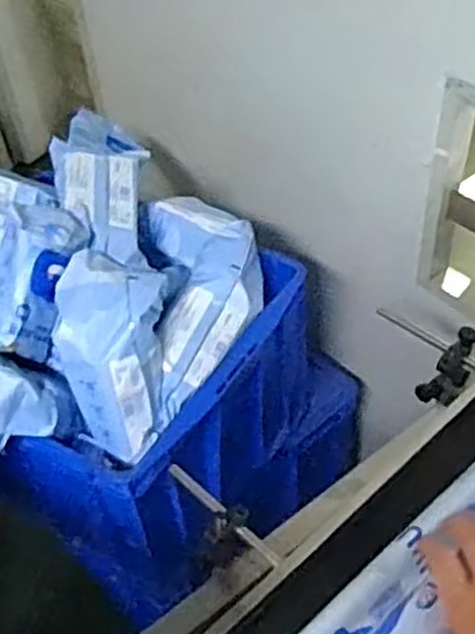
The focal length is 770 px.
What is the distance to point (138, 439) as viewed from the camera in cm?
101.3

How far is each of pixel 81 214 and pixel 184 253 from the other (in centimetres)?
16.0

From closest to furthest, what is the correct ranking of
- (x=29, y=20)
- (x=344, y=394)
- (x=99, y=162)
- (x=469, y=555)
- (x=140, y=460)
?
(x=469, y=555) < (x=140, y=460) < (x=99, y=162) < (x=344, y=394) < (x=29, y=20)

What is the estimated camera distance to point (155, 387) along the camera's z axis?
1.014 metres

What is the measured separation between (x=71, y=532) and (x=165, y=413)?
1.023ft

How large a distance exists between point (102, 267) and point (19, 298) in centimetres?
11.4

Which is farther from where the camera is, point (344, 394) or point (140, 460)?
point (344, 394)

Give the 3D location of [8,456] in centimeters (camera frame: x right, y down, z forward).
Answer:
(-35.4, 21.7, 119.4)

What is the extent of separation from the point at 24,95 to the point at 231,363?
180.1 cm

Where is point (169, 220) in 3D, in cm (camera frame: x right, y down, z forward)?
(-10.2, -14.4, 118.4)

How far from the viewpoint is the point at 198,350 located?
3.446 ft

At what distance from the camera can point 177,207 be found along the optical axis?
118.2 centimetres

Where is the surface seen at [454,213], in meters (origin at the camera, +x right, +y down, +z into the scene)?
(0.331, -0.157, 1.185)

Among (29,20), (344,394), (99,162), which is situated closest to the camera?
(99,162)

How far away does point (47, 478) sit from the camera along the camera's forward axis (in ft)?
3.894

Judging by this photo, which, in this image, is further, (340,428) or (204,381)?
(340,428)

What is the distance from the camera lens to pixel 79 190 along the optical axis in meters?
1.115

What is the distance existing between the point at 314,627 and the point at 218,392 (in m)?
0.531

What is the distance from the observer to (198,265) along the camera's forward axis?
112.9cm

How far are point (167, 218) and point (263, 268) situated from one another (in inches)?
6.40

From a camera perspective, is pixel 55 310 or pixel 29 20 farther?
pixel 29 20

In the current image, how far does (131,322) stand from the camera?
3.217ft

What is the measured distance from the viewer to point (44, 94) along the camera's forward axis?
2556 mm
